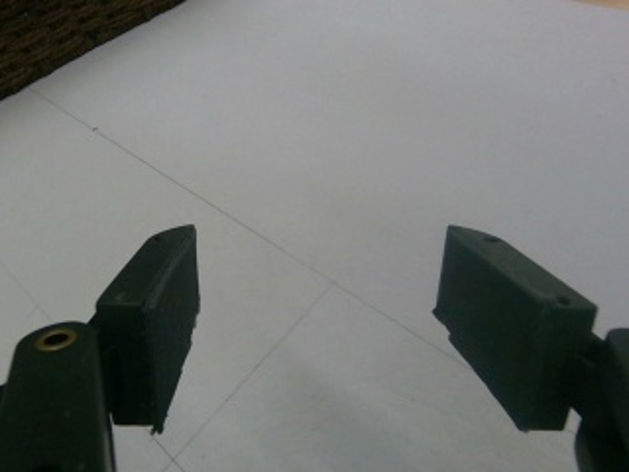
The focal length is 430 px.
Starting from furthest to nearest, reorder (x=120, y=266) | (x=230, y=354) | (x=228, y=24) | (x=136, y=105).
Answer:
1. (x=228, y=24)
2. (x=136, y=105)
3. (x=120, y=266)
4. (x=230, y=354)

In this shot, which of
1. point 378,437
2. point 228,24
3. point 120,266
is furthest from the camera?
point 228,24

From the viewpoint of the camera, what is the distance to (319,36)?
12.57 inches

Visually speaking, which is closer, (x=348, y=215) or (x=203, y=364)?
(x=203, y=364)

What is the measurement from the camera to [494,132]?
0.24m

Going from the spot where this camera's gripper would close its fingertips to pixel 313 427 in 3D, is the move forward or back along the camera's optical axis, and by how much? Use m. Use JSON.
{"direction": "forward", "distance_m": 0.038}

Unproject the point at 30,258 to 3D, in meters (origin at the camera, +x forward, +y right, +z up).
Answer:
(0.204, -0.143, -0.011)

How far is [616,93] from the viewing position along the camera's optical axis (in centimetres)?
25.8

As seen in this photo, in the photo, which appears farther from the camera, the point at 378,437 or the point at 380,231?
the point at 380,231

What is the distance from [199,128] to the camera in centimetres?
26.0

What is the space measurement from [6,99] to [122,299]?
0.32 meters

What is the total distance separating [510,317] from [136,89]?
291mm

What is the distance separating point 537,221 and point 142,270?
184mm

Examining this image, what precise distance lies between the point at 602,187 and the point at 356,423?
164mm

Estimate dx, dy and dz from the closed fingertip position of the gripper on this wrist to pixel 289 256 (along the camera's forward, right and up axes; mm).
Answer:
(85, -11, -3)

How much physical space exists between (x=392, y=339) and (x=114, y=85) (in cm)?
26.1

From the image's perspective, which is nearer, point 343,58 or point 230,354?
point 230,354

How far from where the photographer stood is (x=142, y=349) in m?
0.07

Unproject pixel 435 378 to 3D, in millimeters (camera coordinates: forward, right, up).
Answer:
(160, 44, -52)

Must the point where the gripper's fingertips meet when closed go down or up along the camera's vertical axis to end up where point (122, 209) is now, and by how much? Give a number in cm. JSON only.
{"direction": "up", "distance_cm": 2.1}

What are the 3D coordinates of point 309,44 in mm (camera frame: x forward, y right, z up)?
(314, -4, 141)

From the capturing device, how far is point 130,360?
67mm

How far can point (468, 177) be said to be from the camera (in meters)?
0.22

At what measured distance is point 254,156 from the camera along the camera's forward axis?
0.24m

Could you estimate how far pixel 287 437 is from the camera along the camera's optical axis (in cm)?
14.9

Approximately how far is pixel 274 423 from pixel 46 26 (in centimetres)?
32.0

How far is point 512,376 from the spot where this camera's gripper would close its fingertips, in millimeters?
52
